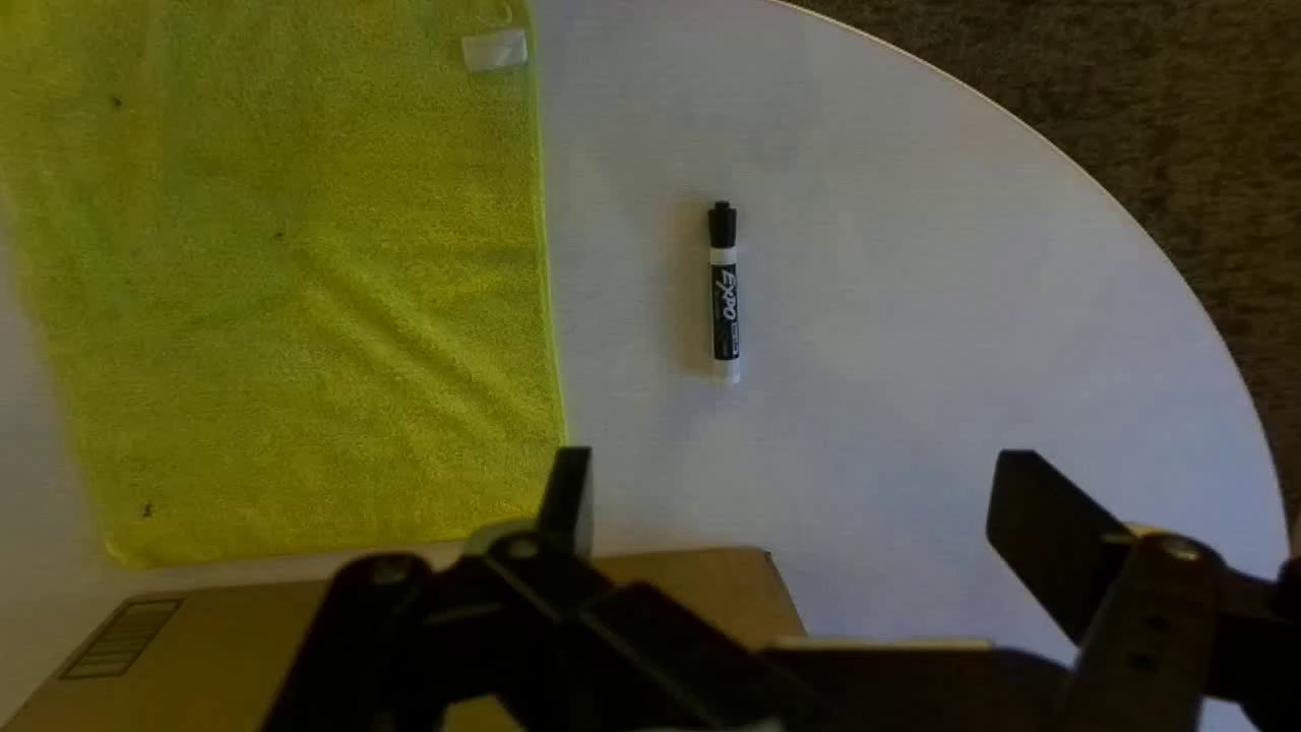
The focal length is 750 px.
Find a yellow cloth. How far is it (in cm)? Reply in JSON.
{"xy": [305, 254], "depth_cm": 46.4}
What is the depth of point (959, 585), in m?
0.597
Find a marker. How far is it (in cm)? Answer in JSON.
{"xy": [725, 304], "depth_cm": 49.1}
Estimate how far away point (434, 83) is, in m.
0.440
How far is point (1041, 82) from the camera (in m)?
1.154
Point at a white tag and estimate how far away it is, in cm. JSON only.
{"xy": [495, 48], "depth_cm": 43.7}
